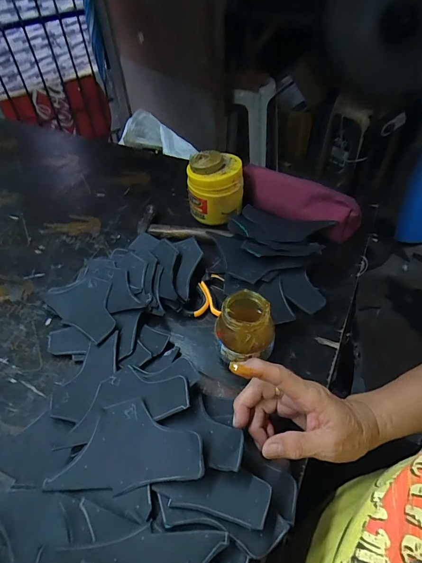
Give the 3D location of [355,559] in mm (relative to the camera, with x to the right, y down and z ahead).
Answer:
(109, 210, 256)

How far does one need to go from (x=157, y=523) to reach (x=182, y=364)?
14.3cm

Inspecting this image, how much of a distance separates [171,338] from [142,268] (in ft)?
0.383

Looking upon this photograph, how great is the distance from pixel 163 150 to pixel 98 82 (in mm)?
1743

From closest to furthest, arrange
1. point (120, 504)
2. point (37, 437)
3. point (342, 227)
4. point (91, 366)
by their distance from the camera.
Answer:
point (120, 504) < point (37, 437) < point (91, 366) < point (342, 227)

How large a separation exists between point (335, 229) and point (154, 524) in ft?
1.480

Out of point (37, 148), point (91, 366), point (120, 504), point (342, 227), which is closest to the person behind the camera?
point (120, 504)

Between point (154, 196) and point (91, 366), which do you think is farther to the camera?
point (154, 196)

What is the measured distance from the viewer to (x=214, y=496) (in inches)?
11.61

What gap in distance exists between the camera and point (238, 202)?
577 mm

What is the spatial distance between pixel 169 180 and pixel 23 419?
1.665ft

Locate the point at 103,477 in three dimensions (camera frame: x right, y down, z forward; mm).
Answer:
(-99, 179, 310)

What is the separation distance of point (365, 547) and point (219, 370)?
213 millimetres

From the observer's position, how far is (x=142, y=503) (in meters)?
0.298

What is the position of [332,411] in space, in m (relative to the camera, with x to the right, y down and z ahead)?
(0.110, 0.118, 0.308)

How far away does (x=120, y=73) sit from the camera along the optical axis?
2122 millimetres

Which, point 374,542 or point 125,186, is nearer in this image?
point 374,542

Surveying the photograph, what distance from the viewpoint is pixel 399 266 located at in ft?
4.689

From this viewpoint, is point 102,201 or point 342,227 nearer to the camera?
point 342,227

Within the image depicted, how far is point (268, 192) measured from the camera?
0.575 meters

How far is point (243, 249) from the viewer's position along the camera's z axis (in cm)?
49.4

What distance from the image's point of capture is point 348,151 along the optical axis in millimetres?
1739

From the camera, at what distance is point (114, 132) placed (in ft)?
7.466
